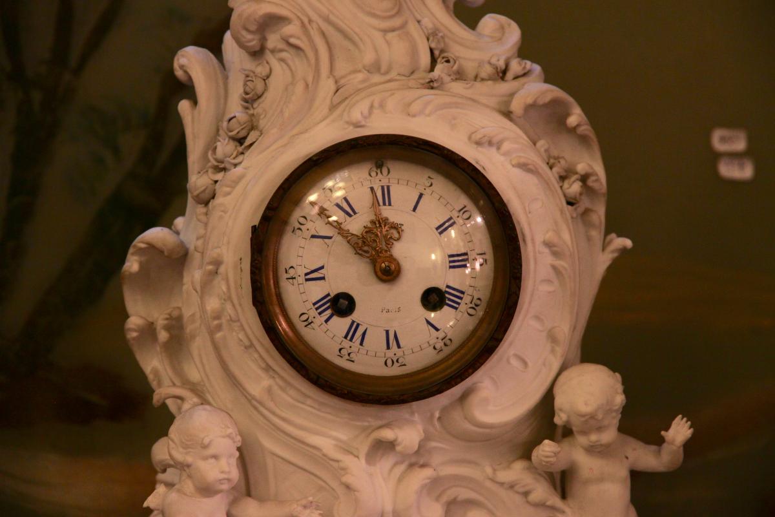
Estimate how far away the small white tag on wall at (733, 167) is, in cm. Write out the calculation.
Opposite edges: (716, 168), (754, 169)
True span ≈ 9.9 cm
Span in the image = √((754 − 716)² + (169 − 168)²) = 38 px
Focal length ≈ 1160 px
Depth = focal length × true span ÷ span in the image = 1160 × 9.9 ÷ 38 = 302.2 cm
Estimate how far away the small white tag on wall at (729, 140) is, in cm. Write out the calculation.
Opposite edges: (710, 140), (748, 140)
True span ≈ 9.9 cm
Span in the image = 748 − 710 = 38 px
Depth = focal length × true span ÷ span in the image = 1160 × 9.9 ÷ 38 = 302.2 cm
